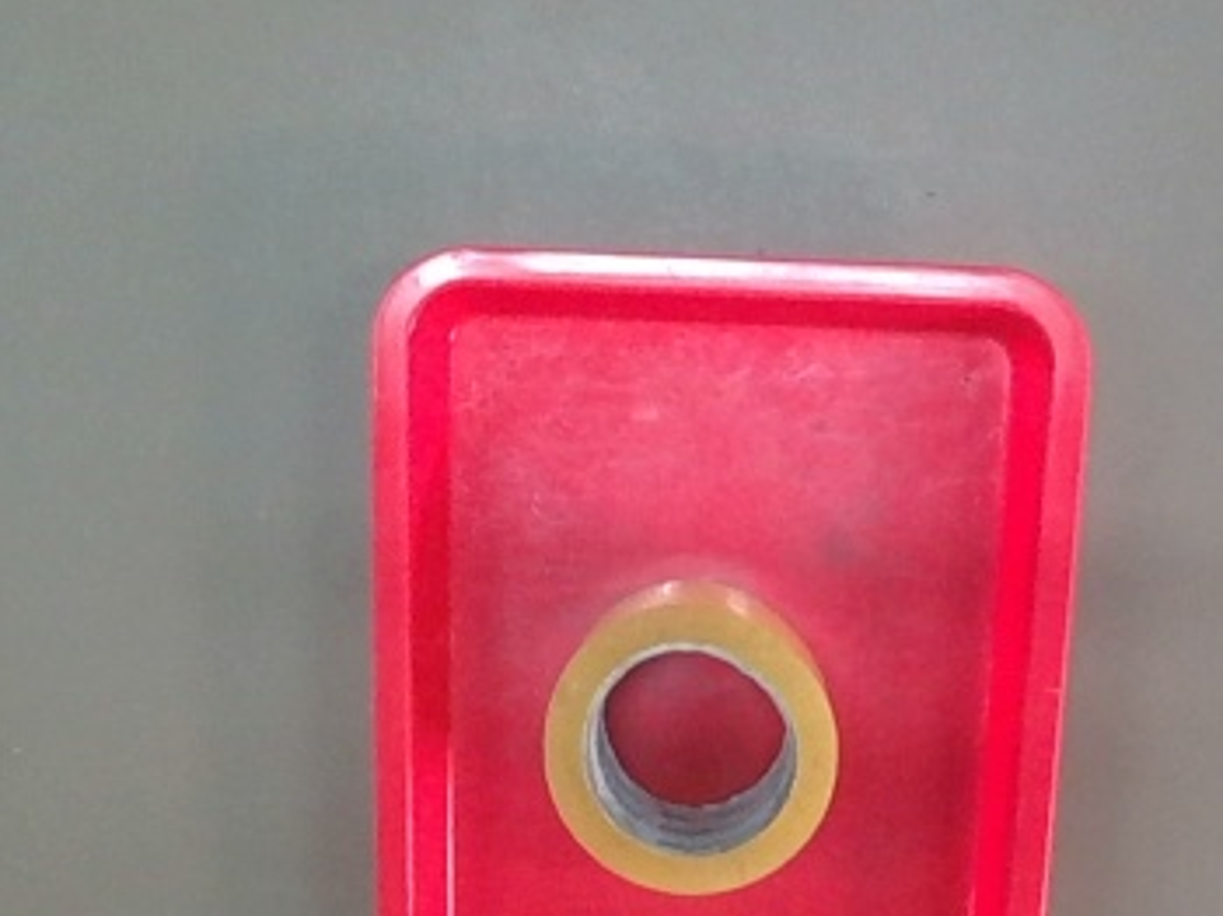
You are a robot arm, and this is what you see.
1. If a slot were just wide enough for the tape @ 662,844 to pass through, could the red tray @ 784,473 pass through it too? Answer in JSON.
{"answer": "no"}
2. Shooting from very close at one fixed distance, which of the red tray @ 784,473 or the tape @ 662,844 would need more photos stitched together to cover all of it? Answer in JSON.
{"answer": "the red tray"}
